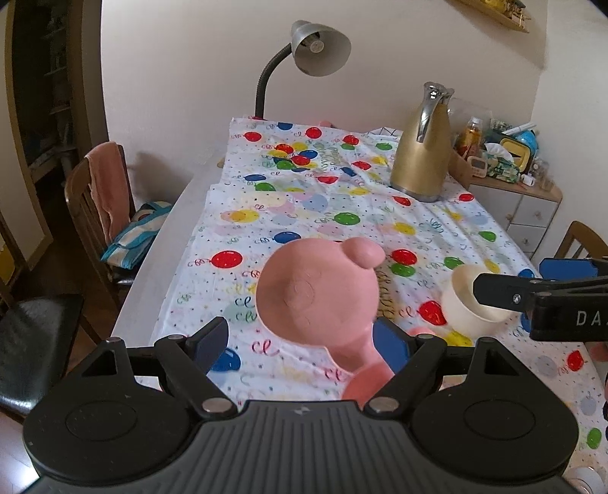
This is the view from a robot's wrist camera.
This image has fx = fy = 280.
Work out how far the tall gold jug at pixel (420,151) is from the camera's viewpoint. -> Approx. 57.3cm.
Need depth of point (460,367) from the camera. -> Approx. 8.4cm.
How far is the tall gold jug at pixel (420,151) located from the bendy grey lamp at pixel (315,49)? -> Approx. 34.1cm.
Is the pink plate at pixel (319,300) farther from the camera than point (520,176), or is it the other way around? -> Point (520,176).
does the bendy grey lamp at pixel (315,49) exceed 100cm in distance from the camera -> No.
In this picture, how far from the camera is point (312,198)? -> Approx. 56.9cm.
